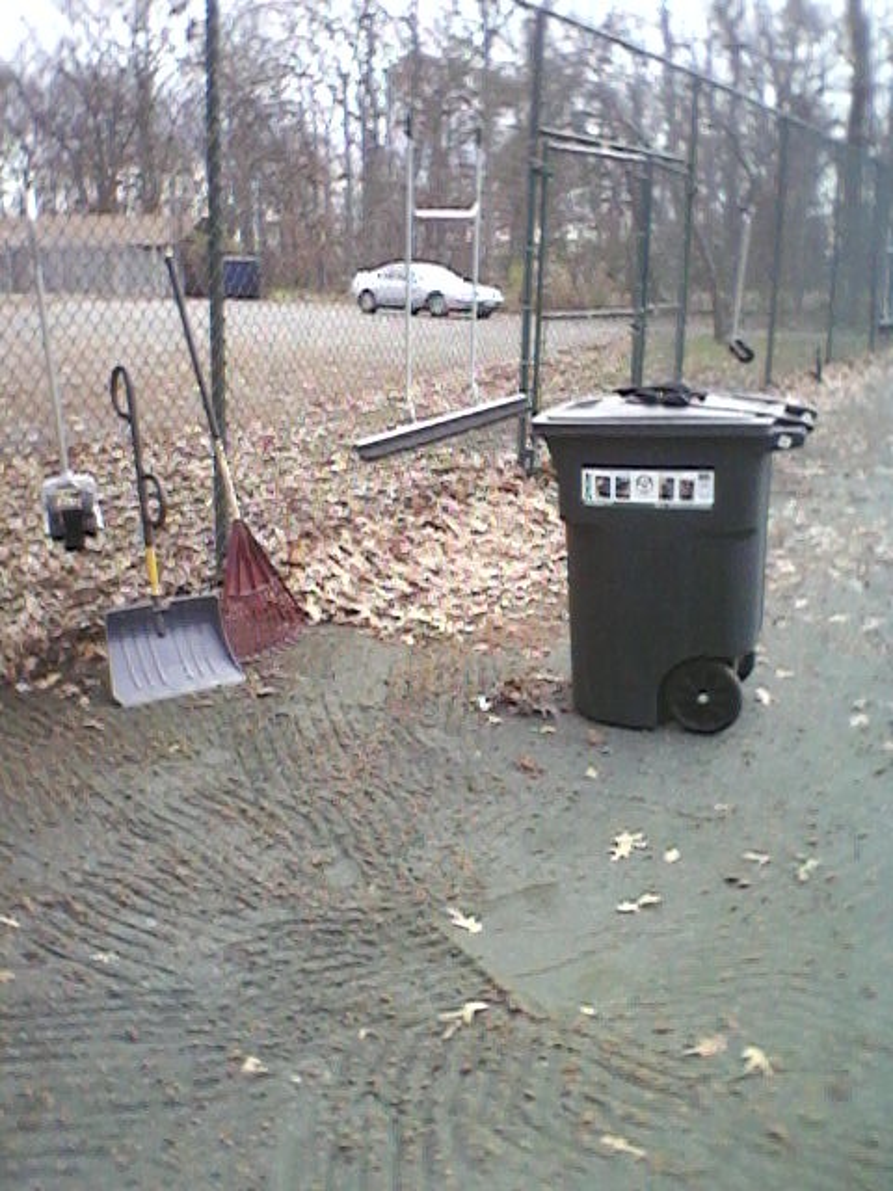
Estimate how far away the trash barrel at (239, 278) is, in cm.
593.4
